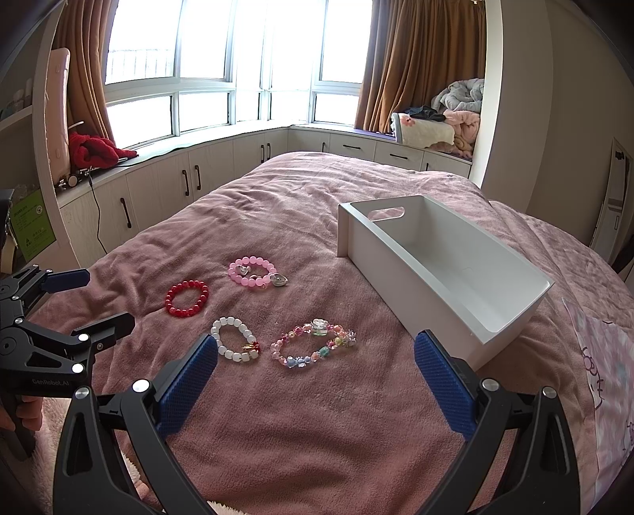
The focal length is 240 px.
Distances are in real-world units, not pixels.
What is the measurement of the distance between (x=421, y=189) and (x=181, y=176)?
99.8cm

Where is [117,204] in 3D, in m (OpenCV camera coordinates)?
(-0.748, -0.221, 0.667)

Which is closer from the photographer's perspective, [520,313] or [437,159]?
[520,313]

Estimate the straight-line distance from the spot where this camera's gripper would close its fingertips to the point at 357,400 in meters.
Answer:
0.141

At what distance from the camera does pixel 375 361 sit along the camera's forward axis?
0.836ft

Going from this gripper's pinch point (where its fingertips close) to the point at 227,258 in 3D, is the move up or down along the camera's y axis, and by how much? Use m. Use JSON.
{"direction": "up", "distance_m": 0.044}

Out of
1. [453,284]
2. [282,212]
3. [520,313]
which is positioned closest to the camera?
[520,313]

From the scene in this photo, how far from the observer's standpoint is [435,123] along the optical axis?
1.350 meters

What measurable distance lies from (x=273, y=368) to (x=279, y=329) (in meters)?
0.056

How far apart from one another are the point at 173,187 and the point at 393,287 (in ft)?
3.419

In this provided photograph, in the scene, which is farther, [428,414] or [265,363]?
[265,363]

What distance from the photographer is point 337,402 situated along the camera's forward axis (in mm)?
216

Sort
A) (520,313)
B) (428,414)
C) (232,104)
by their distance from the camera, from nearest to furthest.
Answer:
1. (520,313)
2. (428,414)
3. (232,104)

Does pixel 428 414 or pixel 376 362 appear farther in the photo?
pixel 376 362

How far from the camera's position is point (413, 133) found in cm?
143.0

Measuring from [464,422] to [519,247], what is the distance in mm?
503

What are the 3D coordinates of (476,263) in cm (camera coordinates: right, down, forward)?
(25.0, 0.0, 32.2)

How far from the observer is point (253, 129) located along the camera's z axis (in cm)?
142.1

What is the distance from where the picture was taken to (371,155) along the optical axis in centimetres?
164.9

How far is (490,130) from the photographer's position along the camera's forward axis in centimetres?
103.3

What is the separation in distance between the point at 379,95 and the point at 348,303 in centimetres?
212.7

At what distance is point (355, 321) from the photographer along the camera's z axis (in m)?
0.305

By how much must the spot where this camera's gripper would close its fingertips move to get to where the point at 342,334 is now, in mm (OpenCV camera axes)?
(29, 48, 149)

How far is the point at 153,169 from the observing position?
30.74 inches

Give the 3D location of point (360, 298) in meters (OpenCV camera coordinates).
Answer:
(0.061, 0.049, 0.333)

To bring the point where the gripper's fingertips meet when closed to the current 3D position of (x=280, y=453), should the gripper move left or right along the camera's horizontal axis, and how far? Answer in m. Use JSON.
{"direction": "left", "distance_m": 0.034}

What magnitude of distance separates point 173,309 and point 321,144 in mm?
1761
